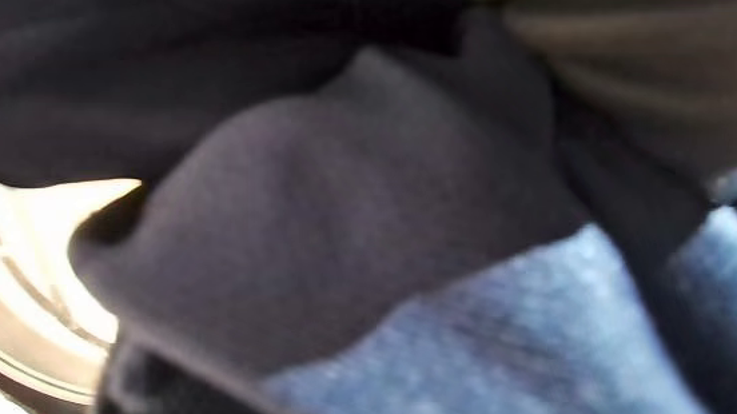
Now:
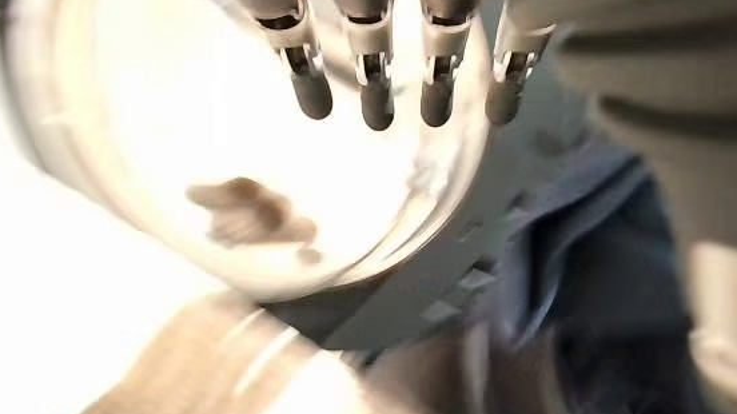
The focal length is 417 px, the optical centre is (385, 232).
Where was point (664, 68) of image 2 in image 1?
moved
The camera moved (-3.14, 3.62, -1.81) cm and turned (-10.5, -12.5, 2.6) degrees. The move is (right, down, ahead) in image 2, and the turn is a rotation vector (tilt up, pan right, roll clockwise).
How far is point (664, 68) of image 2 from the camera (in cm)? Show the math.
In image 1: it moved, so can't triangulate
Estimated depth ≈ 6.6 cm
